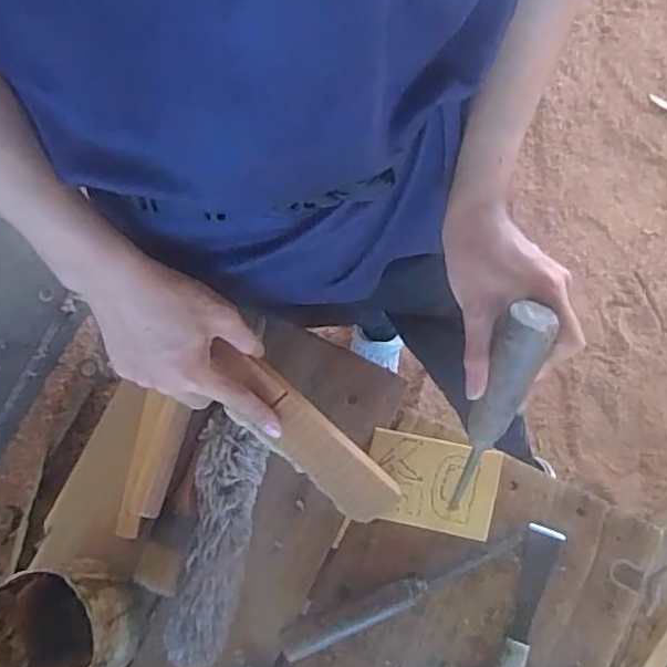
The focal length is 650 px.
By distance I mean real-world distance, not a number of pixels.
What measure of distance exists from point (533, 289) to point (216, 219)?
0.23 meters

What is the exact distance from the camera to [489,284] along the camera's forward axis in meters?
0.46

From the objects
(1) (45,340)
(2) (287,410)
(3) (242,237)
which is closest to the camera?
(3) (242,237)

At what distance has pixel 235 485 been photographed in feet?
1.94

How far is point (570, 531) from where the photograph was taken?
0.60 metres

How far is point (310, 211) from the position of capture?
1.494 ft

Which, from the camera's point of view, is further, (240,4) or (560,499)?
(560,499)

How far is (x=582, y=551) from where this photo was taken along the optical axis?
23.35 inches

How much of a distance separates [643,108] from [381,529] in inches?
56.51

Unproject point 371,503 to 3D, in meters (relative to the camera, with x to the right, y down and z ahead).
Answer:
(0.035, 0.154, 0.568)

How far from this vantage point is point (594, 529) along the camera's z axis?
23.54 inches

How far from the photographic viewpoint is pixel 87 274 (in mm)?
464

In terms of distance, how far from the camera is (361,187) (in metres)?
0.42

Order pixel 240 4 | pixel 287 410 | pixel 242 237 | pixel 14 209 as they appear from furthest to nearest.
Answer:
pixel 287 410 → pixel 242 237 → pixel 14 209 → pixel 240 4

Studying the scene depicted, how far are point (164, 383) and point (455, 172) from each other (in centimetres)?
27.2

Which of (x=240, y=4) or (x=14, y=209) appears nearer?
(x=240, y=4)

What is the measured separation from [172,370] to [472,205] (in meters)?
0.25

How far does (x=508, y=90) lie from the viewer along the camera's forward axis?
45.2 cm

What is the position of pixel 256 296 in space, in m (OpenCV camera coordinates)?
(-0.065, -0.030, 0.581)

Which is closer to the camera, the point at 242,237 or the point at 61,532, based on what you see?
the point at 242,237

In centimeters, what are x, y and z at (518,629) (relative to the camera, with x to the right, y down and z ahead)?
(17.4, 27.9, 57.5)

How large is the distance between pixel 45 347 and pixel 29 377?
0.04 meters

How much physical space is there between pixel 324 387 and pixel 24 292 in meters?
0.35
